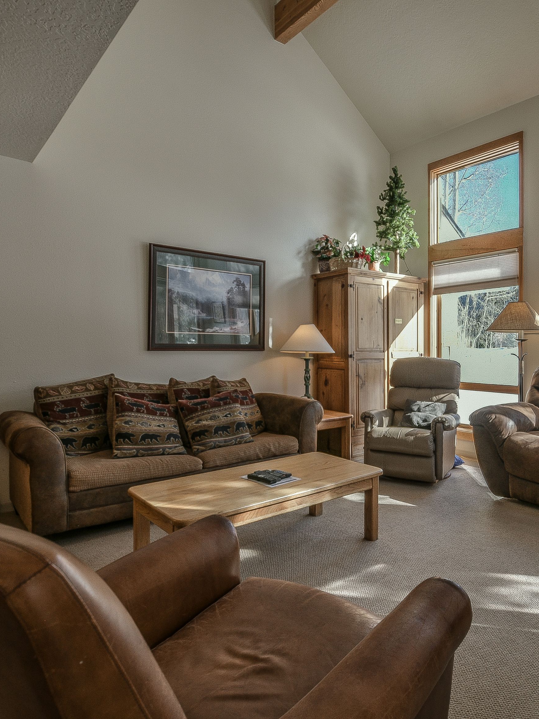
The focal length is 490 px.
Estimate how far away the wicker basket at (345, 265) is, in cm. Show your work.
Edges: (329, 264), (367, 262)
Real span parallel to the image plane ≈ 40.6 cm
Span in pixels = √((367 − 329)² + (264 − 262)²) = 38 px
Distance = focal length × real span ÷ span in pixels = 490 × 40.6 ÷ 38 = 523.5 cm
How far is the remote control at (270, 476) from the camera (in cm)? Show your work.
Edges: (245, 478), (296, 478)
Real span parallel to the image plane ≈ 27.6 cm
Span in pixels = 296 − 245 = 51 px
Distance = focal length × real span ÷ span in pixels = 490 × 27.6 ÷ 51 = 265.2 cm
